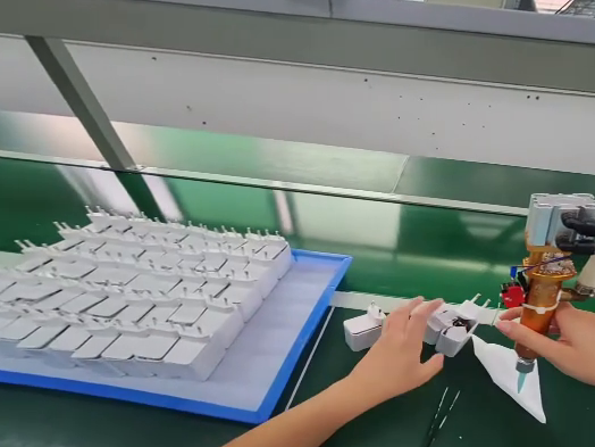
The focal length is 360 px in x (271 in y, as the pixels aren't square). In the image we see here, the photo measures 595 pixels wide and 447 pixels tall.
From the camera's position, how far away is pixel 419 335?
0.33m

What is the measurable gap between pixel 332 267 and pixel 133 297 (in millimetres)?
263

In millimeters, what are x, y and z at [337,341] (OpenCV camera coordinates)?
(53, 223, 499)

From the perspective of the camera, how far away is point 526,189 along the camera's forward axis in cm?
167.0

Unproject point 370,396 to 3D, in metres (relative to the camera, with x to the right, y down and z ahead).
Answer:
(0.062, 0.211, 0.300)

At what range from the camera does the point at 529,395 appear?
34.1cm

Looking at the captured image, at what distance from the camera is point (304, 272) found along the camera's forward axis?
600 mm

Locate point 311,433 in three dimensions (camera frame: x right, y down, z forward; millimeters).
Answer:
(6, 246, 293)

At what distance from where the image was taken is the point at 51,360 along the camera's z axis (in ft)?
1.70

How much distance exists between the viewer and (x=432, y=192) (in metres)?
1.69

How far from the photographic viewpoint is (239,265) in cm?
58.3

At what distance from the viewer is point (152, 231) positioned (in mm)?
679

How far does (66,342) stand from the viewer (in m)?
0.48
